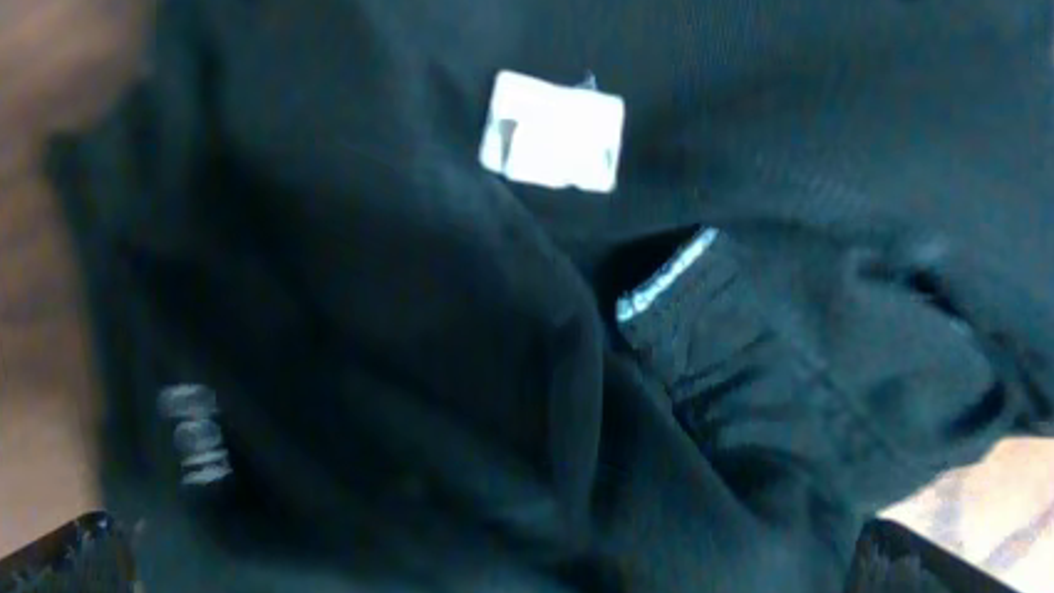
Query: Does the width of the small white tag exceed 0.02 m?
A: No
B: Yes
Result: B: Yes
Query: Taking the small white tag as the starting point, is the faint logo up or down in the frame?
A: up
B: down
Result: B: down
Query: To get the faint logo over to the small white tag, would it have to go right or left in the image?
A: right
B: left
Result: A: right
